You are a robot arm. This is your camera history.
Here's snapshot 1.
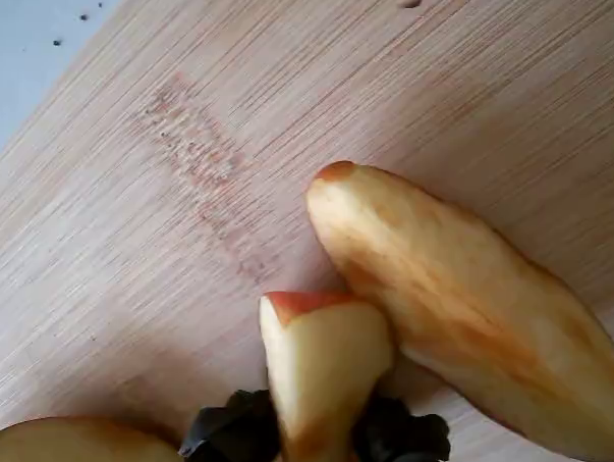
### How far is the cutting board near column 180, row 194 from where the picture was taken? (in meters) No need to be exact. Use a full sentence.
The photo places the cutting board near column 180, row 194 at a depth of 0.11 meters.

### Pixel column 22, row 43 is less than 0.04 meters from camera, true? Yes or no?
no

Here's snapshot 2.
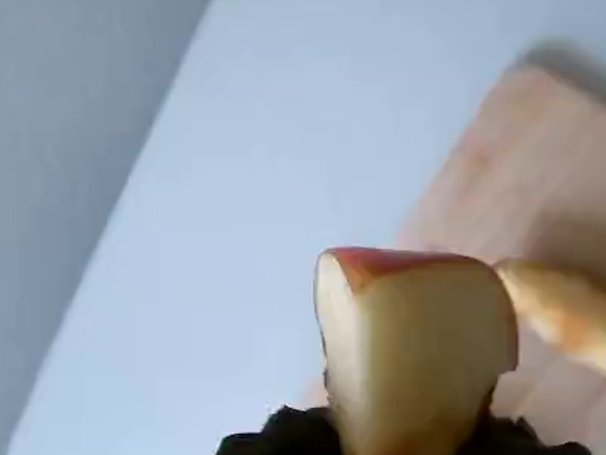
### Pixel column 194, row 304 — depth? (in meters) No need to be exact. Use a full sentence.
The distance from the camera to pixel column 194, row 304 is 0.36 meters.

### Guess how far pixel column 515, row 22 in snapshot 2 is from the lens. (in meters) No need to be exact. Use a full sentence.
Pixel column 515, row 22 in snapshot 2 is at a depth of 0.23 meters.

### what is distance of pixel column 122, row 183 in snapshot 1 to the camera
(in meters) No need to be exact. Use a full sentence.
Relative to the camera, pixel column 122, row 183 in snapshot 1 sits at a depth of 0.11 meters.

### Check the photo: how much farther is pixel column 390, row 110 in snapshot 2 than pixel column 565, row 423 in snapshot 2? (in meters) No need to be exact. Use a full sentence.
The depth gap between pixel column 565, row 423 in snapshot 2 and the farther pixel column 390, row 110 in snapshot 2 is 0.05 meters.

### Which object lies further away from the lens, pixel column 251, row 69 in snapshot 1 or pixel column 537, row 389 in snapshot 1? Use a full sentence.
Depth comparison of pixel column 251, row 69 in snapshot 1 and pixel column 537, row 389 in snapshot 1: the farther is pixel column 251, row 69 in snapshot 1.

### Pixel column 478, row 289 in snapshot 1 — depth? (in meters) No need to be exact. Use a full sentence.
The photo places pixel column 478, row 289 in snapshot 1 at a depth of 0.08 meters.

